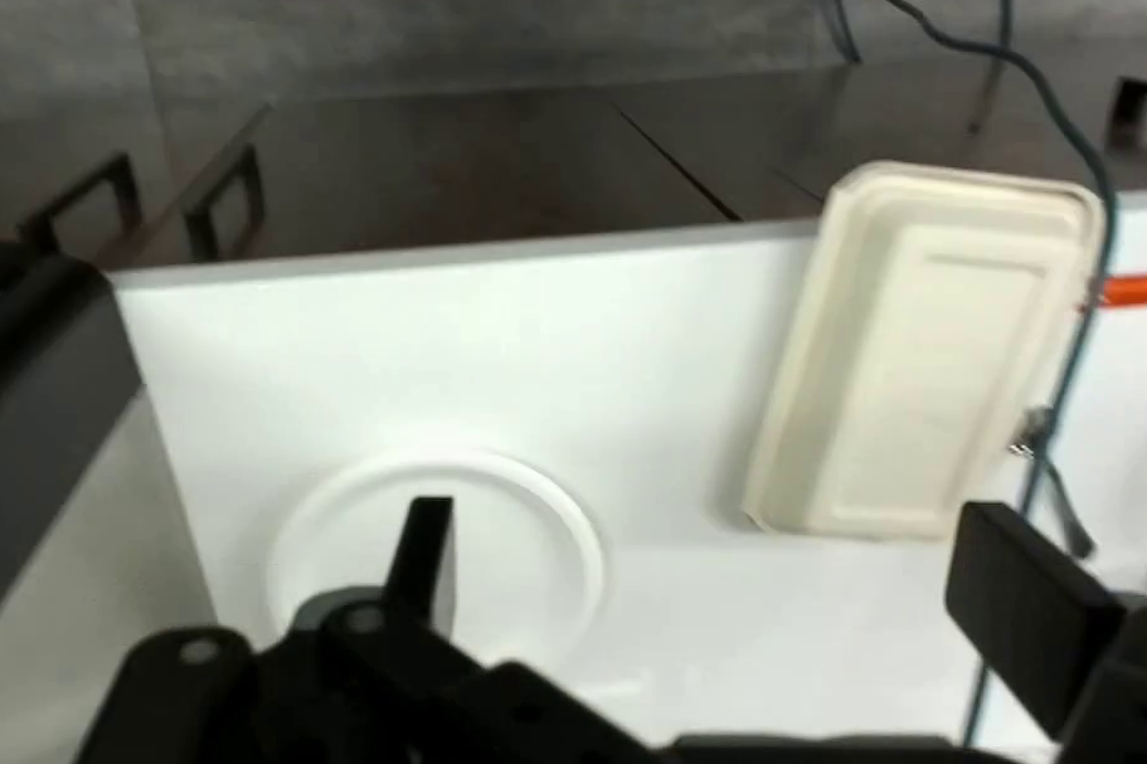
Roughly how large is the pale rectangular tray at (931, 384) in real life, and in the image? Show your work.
Physical size ≈ 21.6 cm
Edges: (872, 537), (980, 173)
Size in pixels = √((980 − 872)² + (537 − 173)²) = 380 px
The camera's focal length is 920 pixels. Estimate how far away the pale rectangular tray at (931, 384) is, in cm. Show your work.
Depth = focal length × physical size ÷ size in pixels = 920 × 21.6 ÷ 380 = 52.3 cm
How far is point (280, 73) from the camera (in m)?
1.360
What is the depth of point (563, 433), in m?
0.588
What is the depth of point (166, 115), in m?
1.215
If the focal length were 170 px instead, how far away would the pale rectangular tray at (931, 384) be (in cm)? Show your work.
Depth = focal length × physical size ÷ size in pixels = 170 × 21.6 ÷ 380 = 9.7 cm
